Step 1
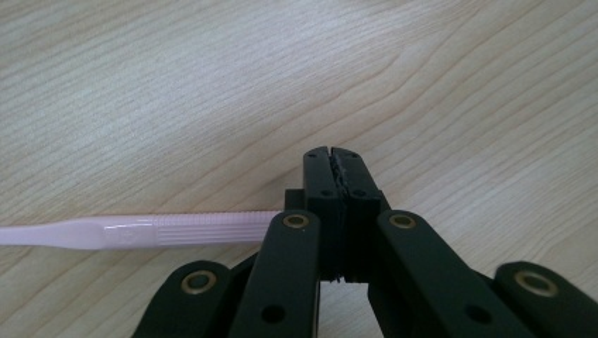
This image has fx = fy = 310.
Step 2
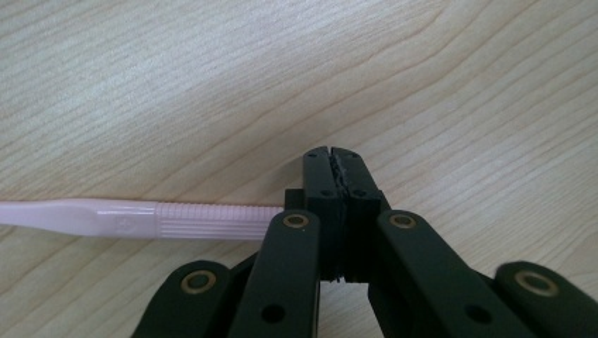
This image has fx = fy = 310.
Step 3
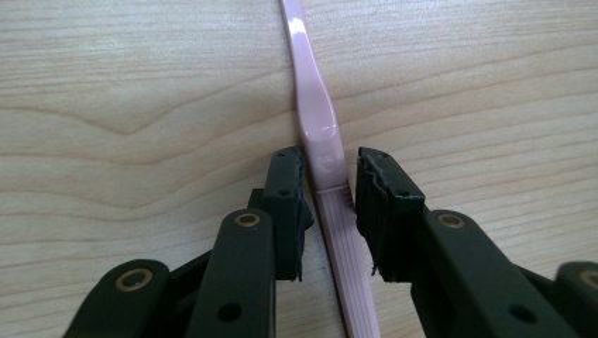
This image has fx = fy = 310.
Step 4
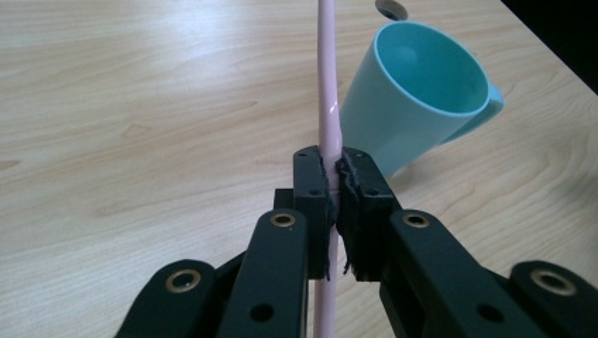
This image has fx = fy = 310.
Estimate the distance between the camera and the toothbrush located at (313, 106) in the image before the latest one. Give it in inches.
4.0
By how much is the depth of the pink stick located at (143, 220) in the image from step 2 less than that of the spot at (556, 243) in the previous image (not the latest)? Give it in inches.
1.2
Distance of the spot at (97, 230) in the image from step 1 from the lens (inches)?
4.5
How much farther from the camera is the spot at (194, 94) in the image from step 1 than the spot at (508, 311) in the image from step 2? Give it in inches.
2.7
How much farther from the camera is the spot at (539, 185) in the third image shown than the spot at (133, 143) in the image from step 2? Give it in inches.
1.0
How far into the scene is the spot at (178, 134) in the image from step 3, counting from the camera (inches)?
3.9
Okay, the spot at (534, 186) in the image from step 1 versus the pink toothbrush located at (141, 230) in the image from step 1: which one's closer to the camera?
pink toothbrush located at (141, 230) in the image from step 1
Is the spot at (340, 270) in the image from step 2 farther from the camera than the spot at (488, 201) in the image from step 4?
No.
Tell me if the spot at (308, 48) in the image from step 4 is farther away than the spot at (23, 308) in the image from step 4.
Yes.
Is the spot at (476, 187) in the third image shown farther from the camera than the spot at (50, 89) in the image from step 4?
No.
